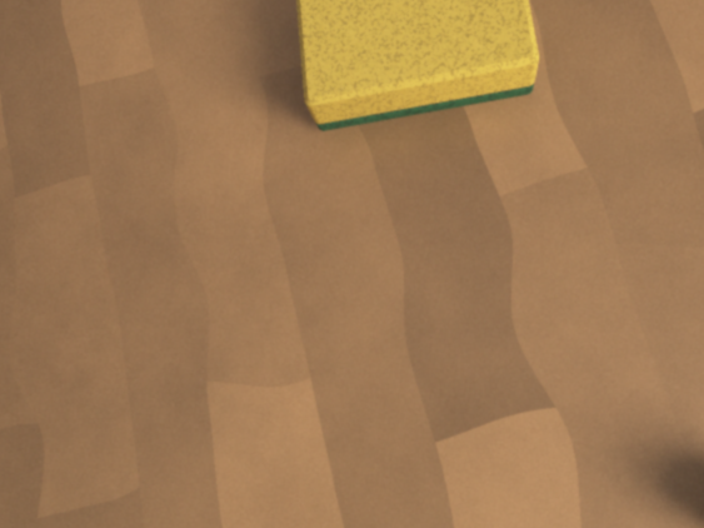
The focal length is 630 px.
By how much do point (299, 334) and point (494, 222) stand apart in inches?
3.42

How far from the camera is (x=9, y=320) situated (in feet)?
0.892

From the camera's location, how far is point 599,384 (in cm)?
22.4

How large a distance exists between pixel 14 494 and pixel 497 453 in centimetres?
19.4

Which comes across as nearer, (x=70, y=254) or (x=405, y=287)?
(x=405, y=287)

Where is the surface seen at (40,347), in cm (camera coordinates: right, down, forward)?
(-13.4, 3.6, 26.6)

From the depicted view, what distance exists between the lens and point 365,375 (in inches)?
9.39

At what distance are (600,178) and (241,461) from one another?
0.173m

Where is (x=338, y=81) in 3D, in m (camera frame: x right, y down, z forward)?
(-0.005, -0.070, 0.242)

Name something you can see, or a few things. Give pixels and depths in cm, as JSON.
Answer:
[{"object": "sponge", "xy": [417, 34], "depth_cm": 24.1}]

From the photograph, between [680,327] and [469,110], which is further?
[469,110]

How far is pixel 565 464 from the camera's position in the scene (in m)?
0.219

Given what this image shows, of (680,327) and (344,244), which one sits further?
(344,244)

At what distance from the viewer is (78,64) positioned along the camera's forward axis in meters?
0.298

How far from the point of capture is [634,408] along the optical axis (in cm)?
22.0

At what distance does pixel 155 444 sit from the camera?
247mm

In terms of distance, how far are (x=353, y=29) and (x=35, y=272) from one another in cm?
17.3

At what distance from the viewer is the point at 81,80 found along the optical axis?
29.6cm
